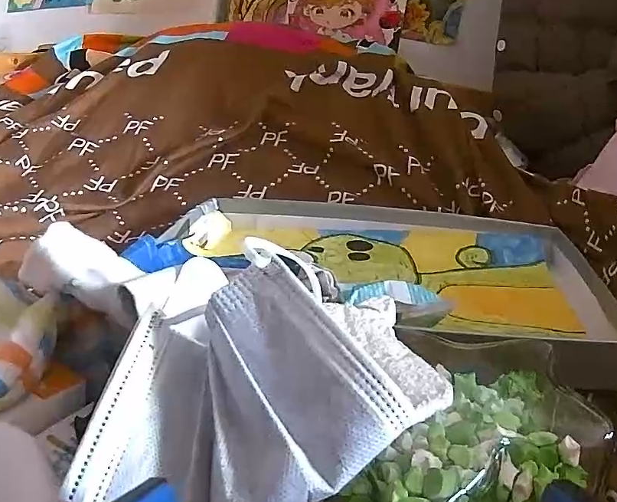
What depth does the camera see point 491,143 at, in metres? Approx. 0.682 meters.
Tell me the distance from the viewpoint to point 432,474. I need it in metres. Approx. 0.199 meters.
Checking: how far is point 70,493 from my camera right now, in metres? Approx. 0.154 meters.
